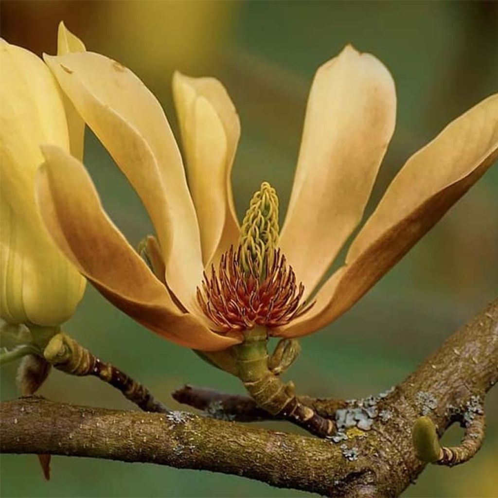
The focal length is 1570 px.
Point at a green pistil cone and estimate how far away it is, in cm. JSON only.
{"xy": [260, 230], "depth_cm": 40.5}
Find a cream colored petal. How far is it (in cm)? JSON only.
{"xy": [139, 156], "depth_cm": 36.7}
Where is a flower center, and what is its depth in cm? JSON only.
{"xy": [254, 274], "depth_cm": 41.0}
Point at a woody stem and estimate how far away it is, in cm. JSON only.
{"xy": [99, 369], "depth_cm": 39.3}
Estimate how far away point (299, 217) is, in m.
0.425
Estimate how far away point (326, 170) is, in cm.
42.6
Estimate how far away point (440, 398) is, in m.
0.405
